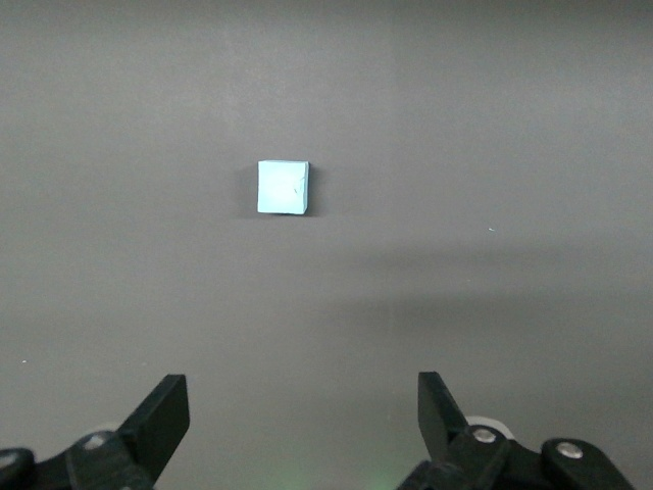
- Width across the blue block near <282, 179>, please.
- 60 millimeters
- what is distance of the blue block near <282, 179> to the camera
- 481 millimeters
